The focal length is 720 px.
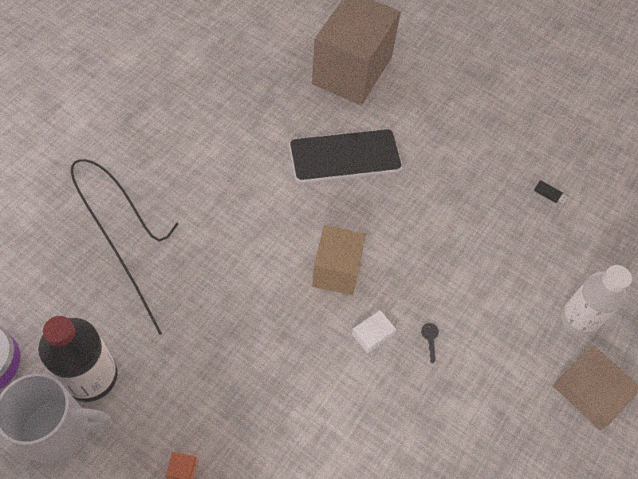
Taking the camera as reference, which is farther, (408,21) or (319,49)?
(408,21)

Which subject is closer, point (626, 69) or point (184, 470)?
point (184, 470)

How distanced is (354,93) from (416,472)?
1.841ft

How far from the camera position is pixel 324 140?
1073 mm

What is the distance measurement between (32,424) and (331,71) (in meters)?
0.637

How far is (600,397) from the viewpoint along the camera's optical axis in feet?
2.883

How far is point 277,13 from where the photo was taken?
120.6 centimetres

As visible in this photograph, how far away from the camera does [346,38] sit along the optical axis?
1.050 meters

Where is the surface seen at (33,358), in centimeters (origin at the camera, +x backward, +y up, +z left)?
(-89.7, -14.7, 35.6)

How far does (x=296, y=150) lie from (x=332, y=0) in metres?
0.327

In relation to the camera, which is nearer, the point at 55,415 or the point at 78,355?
the point at 78,355

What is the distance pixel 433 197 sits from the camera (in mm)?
1043

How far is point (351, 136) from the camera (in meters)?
1.079

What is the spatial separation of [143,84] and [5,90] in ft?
0.679

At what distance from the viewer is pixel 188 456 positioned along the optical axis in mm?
821

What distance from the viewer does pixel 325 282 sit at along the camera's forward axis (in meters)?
0.942

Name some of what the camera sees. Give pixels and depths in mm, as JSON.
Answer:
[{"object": "mug", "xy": [41, 413], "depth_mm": 860}, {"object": "bottle", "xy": [596, 300], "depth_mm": 872}, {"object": "box", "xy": [596, 387], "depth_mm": 885}]

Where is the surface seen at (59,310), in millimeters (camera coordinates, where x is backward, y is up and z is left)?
(-930, -91, 335)
